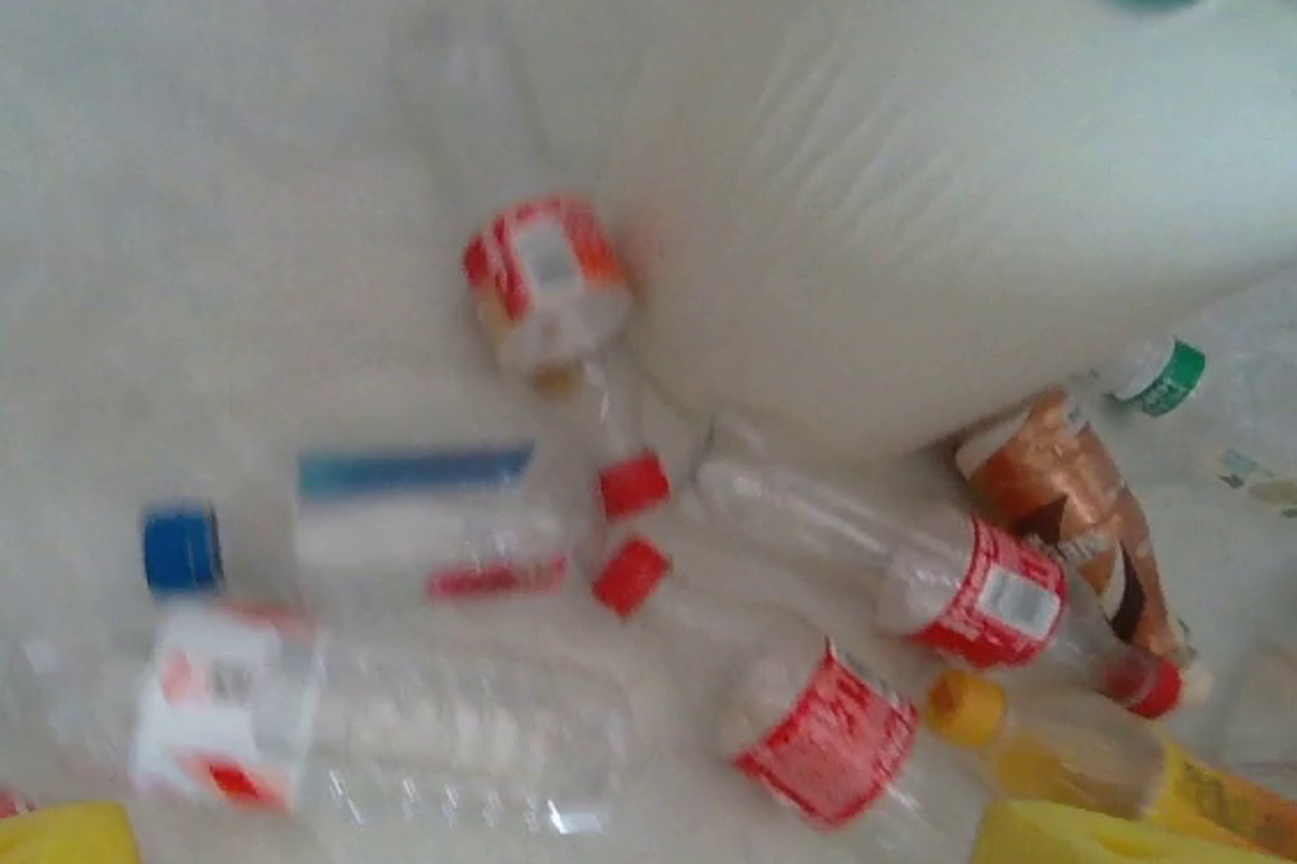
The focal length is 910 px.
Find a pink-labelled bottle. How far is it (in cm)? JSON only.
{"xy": [966, 590], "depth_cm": 36.2}
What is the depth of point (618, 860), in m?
0.346
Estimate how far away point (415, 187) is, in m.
0.421
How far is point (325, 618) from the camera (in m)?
0.346
